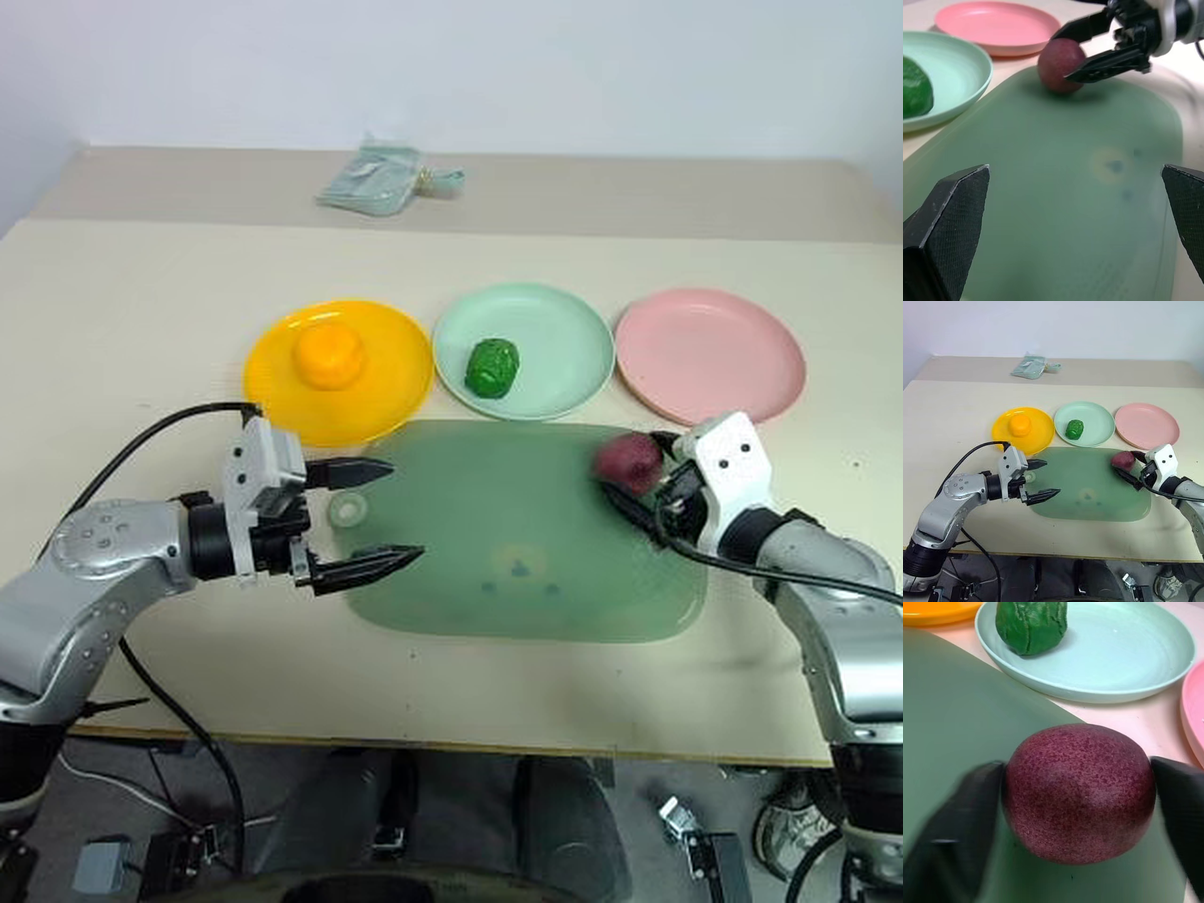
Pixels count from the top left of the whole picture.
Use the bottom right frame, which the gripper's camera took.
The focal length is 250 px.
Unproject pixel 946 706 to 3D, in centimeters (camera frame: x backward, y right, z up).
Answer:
(-17.9, -7.7, 3.4)

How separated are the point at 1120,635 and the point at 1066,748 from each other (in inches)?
8.96

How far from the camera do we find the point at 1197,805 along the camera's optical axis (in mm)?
69

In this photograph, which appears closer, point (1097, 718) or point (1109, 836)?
point (1109, 836)

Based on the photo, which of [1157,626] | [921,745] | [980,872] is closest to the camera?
[980,872]

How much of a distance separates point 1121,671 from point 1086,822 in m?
0.180

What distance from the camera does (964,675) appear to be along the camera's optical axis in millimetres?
202

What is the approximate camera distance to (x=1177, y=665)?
214mm

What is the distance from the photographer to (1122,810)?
0.264ft

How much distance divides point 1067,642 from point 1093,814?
0.211 m

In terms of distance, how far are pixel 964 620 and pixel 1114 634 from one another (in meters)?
0.156

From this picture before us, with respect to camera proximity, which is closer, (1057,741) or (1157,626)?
(1057,741)

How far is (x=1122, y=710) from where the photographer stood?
0.648 ft

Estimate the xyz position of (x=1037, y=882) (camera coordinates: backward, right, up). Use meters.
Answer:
(-0.093, -0.006, -0.049)

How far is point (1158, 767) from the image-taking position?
0.093m

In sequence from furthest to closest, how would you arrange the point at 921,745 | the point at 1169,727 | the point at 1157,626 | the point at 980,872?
the point at 1157,626, the point at 1169,727, the point at 921,745, the point at 980,872

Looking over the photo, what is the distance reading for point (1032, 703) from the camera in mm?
188

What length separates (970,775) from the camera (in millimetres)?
85

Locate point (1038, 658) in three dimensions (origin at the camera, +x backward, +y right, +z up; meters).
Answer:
(-0.224, -0.013, 0.085)

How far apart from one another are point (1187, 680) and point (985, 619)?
0.184 m

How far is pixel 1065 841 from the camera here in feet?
0.270

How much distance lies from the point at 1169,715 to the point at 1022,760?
152mm
